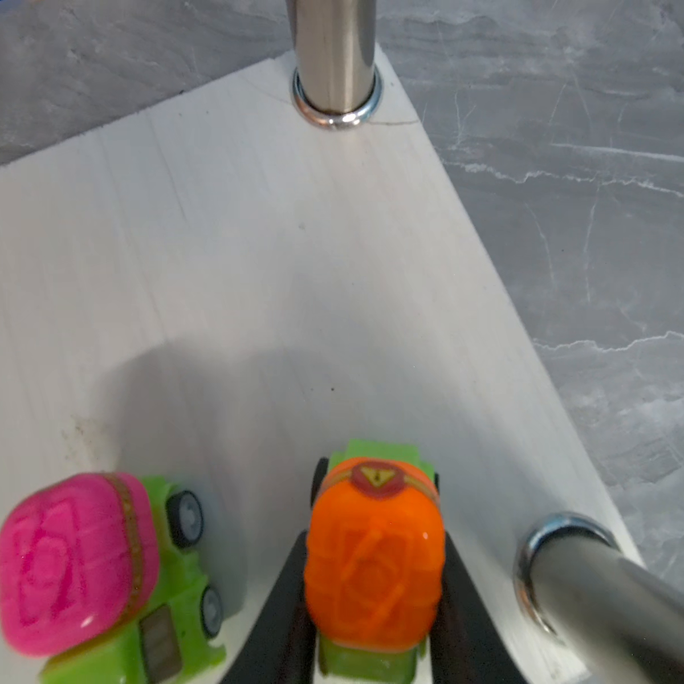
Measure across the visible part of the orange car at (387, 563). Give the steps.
True span ≈ 2.4 cm
Opposite edges: (307, 555), (442, 570)
Span in pixels = √((442 - 307)² + (570 - 555)²) = 136 px
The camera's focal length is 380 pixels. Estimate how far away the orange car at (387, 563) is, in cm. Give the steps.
Depth = focal length × true span / span in pixels = 380 × 2.4 / 136 = 6.7 cm
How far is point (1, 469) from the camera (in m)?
0.107
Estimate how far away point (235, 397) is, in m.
0.110
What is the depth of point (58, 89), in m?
0.205
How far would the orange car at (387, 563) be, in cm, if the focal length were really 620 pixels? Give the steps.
Depth = focal length × true span / span in pixels = 620 × 2.4 / 136 = 10.9 cm
